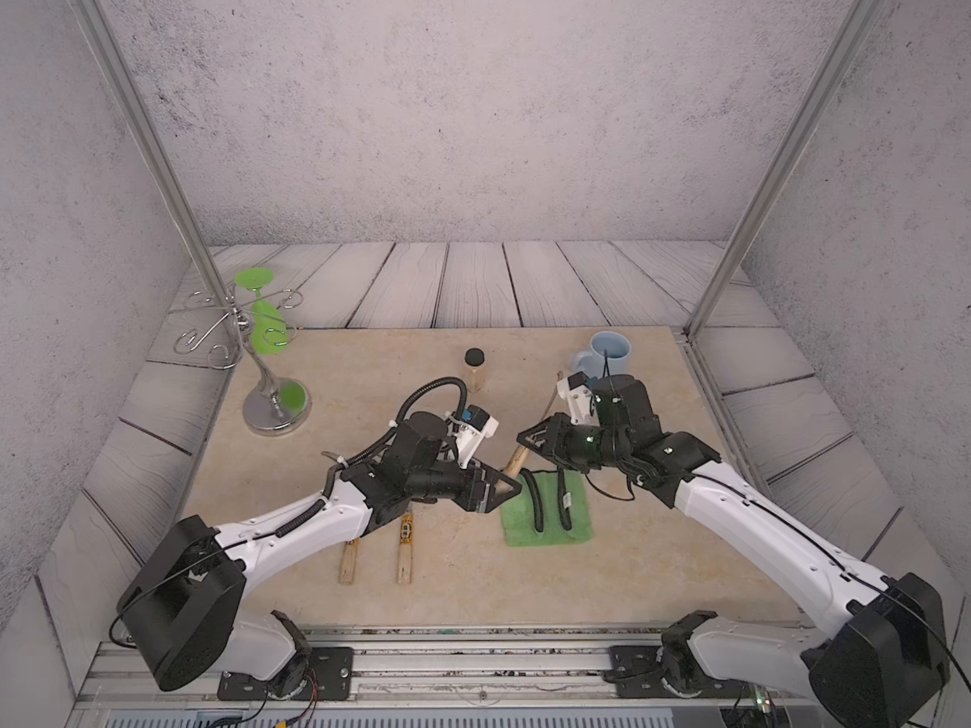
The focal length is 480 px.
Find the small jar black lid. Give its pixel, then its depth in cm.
(474, 356), 105.5 cm
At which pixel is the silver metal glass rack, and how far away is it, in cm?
(273, 405), 107.0 cm
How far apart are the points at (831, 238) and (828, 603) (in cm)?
68.6
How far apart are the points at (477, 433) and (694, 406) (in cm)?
64.2
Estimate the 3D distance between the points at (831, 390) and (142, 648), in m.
1.063
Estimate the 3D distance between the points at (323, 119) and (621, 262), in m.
0.716
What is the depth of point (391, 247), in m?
1.094
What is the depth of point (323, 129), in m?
0.899
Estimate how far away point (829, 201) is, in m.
0.832
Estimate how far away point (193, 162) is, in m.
0.938
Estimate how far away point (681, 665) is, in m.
0.648
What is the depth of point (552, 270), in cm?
113.9
